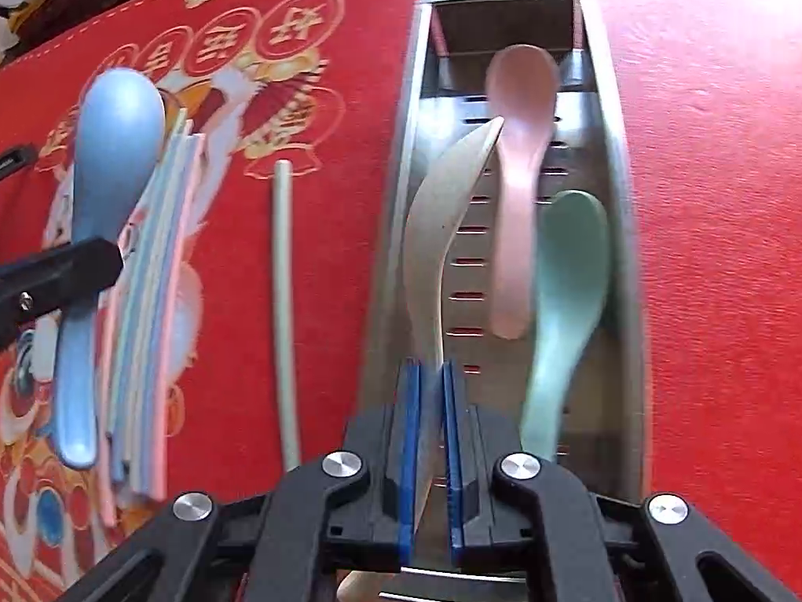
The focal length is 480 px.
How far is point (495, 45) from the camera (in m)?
0.265
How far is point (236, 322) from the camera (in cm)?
23.3
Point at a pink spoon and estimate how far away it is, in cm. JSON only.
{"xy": [520, 84], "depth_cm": 23.6}
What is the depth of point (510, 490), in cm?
7.6
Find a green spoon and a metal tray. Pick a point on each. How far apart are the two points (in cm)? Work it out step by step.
Green spoon: at (573, 233), depth ≈ 19.1 cm
Metal tray: at (459, 31), depth ≈ 25.9 cm
Offset across the image ≈ 12.5 cm
Depth offset = 25.9 - 19.1 = 6.8 cm
Straight-line distance = √(offset across the image² + depth offset²) = √(12.5² + 6.8²) = 14.2 cm
